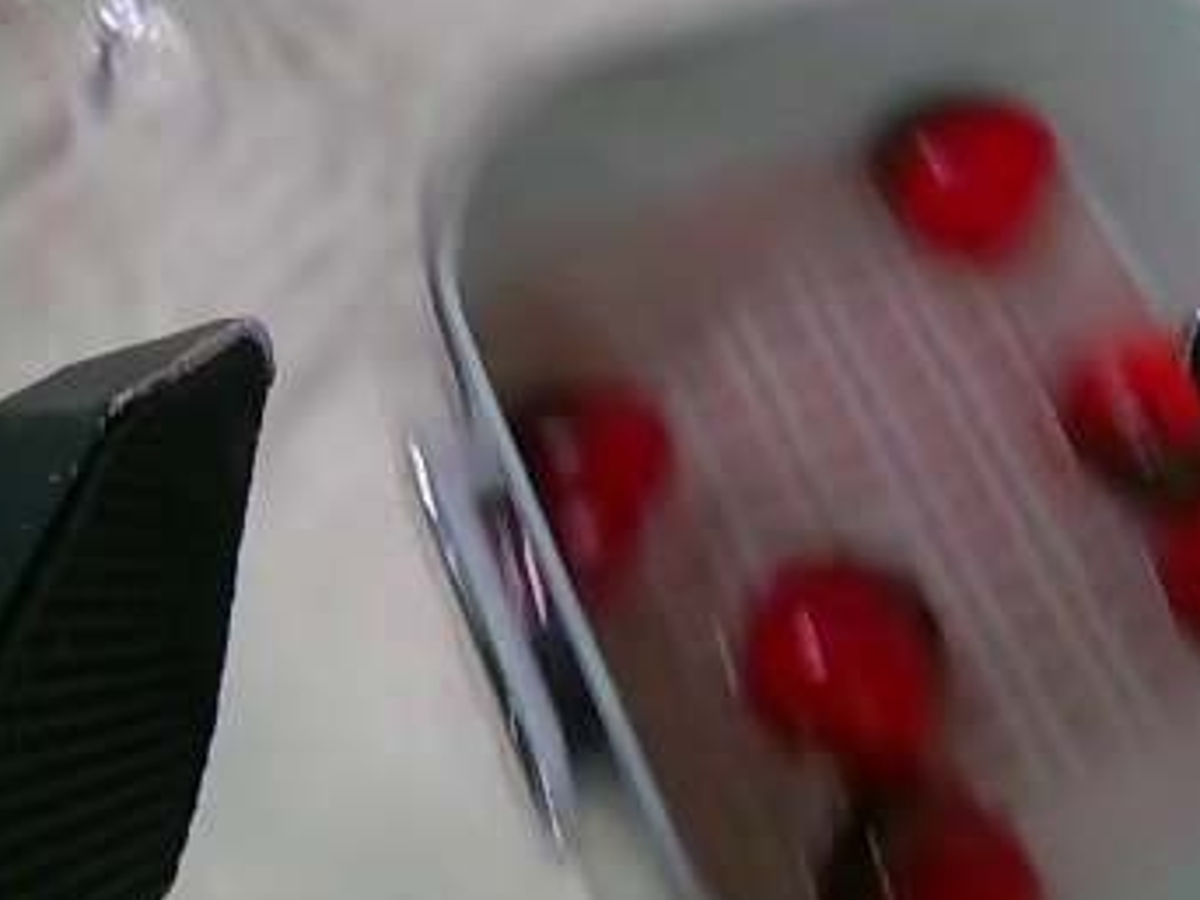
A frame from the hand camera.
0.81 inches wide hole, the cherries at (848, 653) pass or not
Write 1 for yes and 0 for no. 0
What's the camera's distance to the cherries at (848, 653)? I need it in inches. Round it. 8 inches
